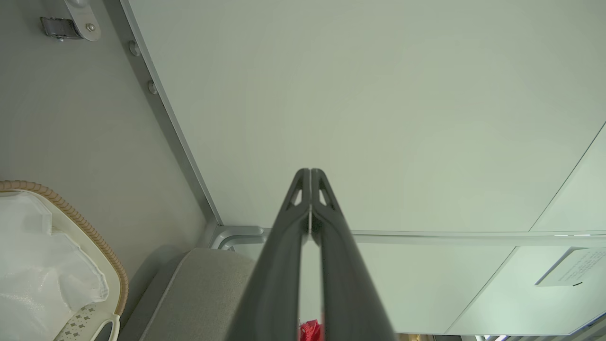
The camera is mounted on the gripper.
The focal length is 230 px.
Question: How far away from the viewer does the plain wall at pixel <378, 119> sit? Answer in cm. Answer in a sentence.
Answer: The camera is separated from the plain wall at pixel <378, 119> by 60 cm.

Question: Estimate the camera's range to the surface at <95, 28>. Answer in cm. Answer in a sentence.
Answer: The range from the camera to the surface at <95, 28> is 41 cm.

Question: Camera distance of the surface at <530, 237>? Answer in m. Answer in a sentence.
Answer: In this image, the depth of the surface at <530, 237> is roughly 0.80 m.

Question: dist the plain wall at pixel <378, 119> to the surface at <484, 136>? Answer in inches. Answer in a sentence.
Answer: The segment joining the plain wall at pixel <378, 119> and the surface at <484, 136> has a length of 11 in.

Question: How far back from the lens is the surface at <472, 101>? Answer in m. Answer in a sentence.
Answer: The distance between the lens and the surface at <472, 101> is 0.54 m.

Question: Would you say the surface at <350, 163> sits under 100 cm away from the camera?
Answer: Yes.

